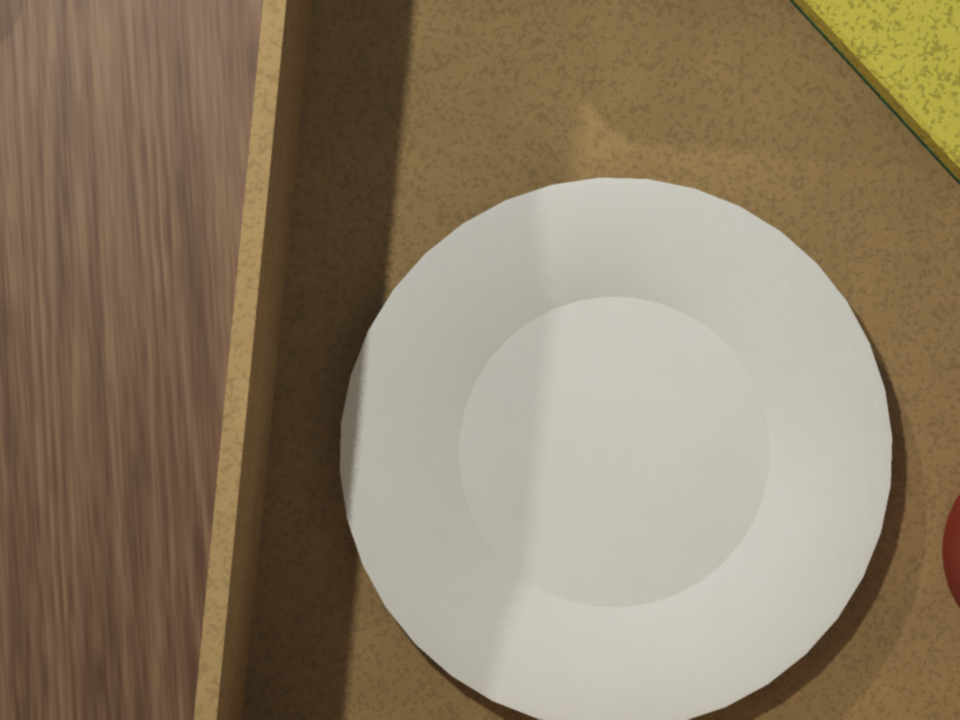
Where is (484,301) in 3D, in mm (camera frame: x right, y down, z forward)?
(2, -21, 996)

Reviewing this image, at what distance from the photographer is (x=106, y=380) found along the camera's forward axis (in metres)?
1.010

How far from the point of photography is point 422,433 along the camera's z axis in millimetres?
998

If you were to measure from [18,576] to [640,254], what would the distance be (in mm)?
254

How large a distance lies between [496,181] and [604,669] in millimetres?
180

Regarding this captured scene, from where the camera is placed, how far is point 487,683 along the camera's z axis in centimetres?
99.5

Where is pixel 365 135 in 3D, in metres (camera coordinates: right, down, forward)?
(-0.041, -0.081, 1.005)

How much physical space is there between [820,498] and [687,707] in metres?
0.089

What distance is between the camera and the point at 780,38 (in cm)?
100.4

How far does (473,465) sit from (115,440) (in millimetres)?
131

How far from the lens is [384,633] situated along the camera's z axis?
1010 mm

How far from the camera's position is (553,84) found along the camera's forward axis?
1.005 m

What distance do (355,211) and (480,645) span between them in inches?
6.41

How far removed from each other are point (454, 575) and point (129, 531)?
120 mm

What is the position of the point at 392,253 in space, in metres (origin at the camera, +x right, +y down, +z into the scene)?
(-0.032, -0.039, 1.006)

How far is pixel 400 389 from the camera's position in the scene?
3.266 feet

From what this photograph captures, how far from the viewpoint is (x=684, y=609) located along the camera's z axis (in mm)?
1003

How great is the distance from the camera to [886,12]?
97.5cm
